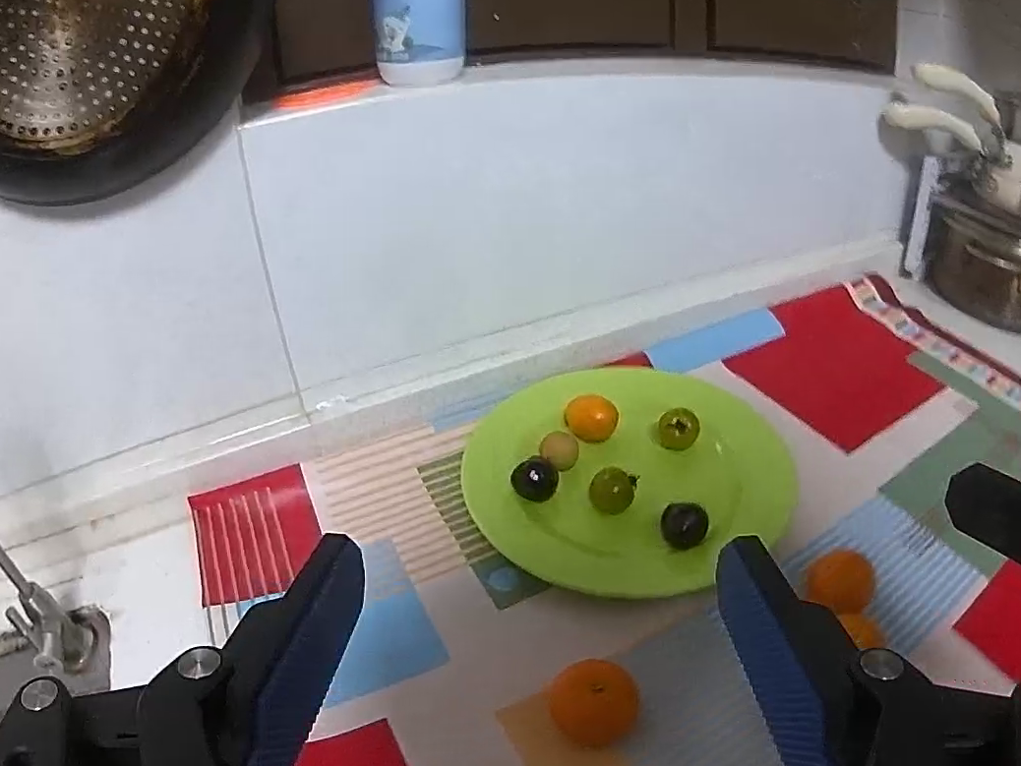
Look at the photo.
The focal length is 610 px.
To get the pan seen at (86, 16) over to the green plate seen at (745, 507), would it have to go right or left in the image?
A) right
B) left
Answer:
A
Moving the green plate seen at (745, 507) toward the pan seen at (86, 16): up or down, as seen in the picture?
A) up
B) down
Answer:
A
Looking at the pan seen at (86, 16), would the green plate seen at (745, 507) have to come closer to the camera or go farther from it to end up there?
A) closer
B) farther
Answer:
A
